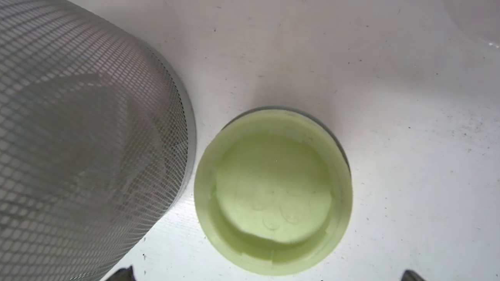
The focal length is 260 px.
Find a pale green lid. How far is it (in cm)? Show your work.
Pixel: (273, 179)
Opposite edges: (194, 191), (352, 191)
Apparent size = 352 − 194 = 158 px
Actual size ≈ 7.9 cm
Depth = focal length × actual size / apparent size = 260 × 7.9 / 158 = 13.0 cm
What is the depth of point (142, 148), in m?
0.167
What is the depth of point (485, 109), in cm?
21.0
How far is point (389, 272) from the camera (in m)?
0.237
